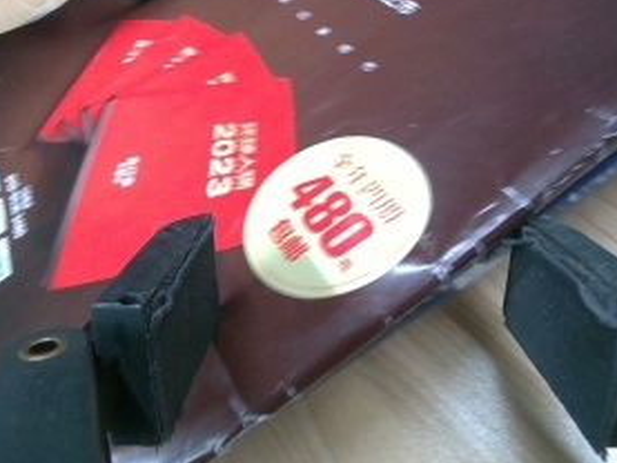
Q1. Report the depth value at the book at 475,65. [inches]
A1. Estimated at 5 in.

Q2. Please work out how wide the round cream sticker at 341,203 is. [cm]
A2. About 5 cm, judging by the image.

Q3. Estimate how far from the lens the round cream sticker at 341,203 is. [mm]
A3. Around 115 mm.

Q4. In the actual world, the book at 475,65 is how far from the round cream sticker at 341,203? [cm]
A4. About 5 cm.

